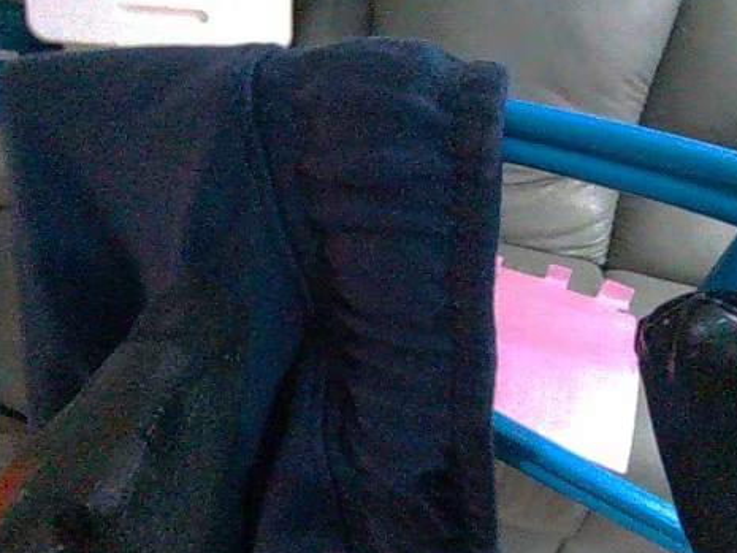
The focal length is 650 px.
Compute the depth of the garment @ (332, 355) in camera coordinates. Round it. 11 centimetres.
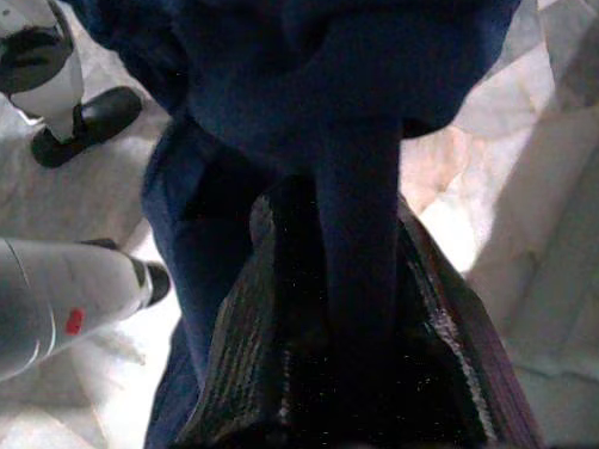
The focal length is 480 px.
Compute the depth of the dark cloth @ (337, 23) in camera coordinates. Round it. 6 centimetres.
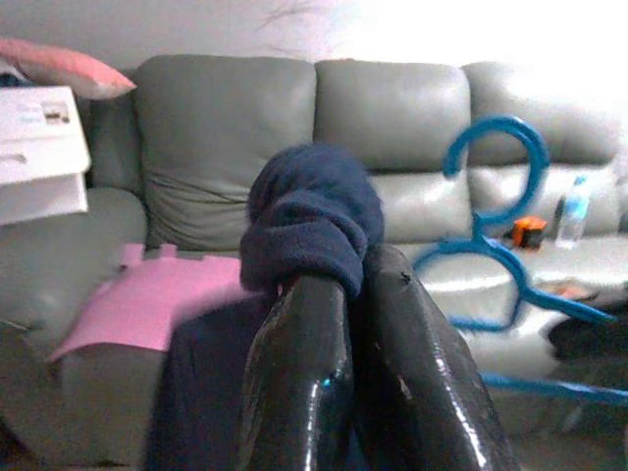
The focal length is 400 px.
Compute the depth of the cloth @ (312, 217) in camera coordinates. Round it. 9 centimetres.
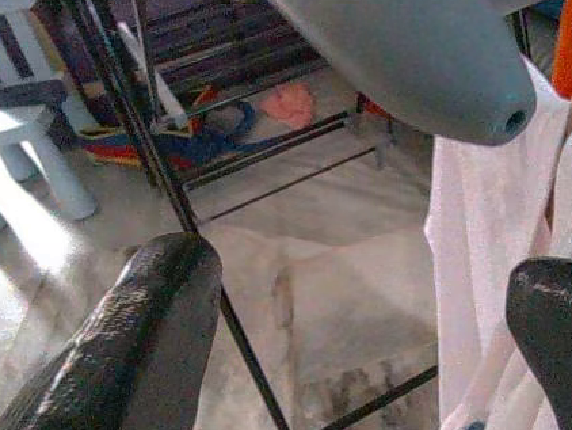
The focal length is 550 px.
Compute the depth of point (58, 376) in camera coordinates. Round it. 6 centimetres.
